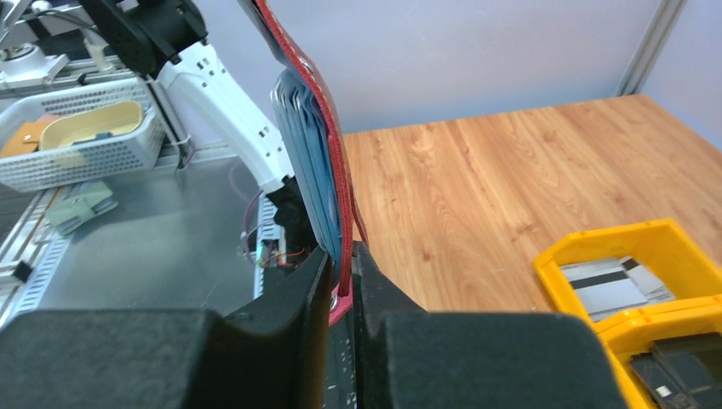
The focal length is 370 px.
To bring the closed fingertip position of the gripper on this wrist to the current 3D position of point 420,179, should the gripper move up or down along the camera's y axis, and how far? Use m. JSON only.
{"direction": "up", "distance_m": 0.062}

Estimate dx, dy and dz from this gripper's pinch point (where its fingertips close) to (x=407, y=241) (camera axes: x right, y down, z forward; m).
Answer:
(0.086, 0.043, 0.439)

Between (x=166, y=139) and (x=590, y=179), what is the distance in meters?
0.868

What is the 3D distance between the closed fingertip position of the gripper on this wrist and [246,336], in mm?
106

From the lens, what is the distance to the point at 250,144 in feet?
1.488

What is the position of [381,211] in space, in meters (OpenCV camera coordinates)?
(0.040, 0.016, 0.635)

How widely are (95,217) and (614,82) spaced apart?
1.130 m

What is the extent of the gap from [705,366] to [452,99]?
0.602 metres

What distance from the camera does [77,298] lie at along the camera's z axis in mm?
558

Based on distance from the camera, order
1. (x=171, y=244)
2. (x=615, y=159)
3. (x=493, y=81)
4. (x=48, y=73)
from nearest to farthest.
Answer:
(x=171, y=244)
(x=615, y=159)
(x=493, y=81)
(x=48, y=73)

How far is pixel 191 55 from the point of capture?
0.415 metres

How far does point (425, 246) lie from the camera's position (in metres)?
0.578

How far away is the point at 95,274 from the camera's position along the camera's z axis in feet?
1.927

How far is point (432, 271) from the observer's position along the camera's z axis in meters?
0.546

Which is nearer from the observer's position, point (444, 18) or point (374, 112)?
point (444, 18)

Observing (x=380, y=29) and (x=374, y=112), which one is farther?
(x=374, y=112)

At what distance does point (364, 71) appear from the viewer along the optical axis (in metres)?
0.739

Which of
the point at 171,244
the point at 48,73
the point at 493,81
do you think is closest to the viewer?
the point at 171,244

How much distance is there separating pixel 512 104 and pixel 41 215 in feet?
3.301

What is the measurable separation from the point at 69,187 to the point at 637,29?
3.960 feet

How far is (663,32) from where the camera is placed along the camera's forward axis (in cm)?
74.3

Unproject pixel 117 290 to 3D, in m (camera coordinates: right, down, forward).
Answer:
(-0.372, 0.137, 0.562)

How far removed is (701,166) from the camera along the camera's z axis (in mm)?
648

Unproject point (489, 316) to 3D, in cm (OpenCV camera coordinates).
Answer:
(1.2, 1.1, 3.4)

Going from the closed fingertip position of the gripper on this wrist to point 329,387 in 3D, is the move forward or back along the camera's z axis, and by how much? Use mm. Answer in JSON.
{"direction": "forward", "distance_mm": 296}

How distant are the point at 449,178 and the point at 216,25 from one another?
49.9 cm

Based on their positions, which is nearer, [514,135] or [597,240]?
[597,240]
